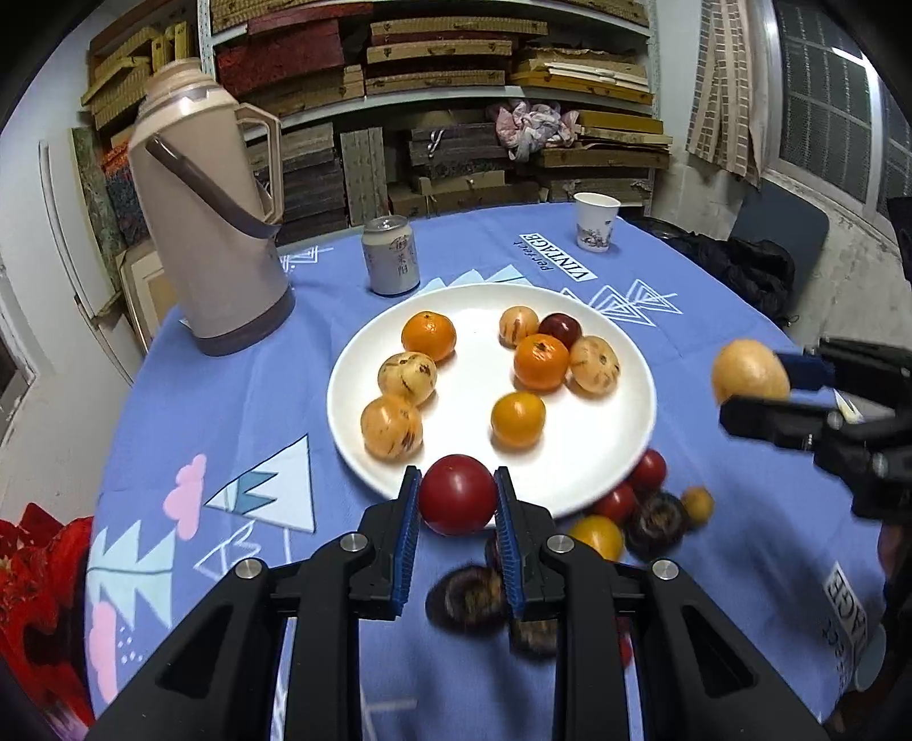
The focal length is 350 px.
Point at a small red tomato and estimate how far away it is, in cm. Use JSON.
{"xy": [458, 494], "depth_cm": 10.4}
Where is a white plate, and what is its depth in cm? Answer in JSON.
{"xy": [628, 443], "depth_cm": 22.2}
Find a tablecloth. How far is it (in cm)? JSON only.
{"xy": [240, 400], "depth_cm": 31.4}
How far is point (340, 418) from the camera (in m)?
0.247
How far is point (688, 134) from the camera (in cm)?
102.0
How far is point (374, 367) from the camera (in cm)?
30.5
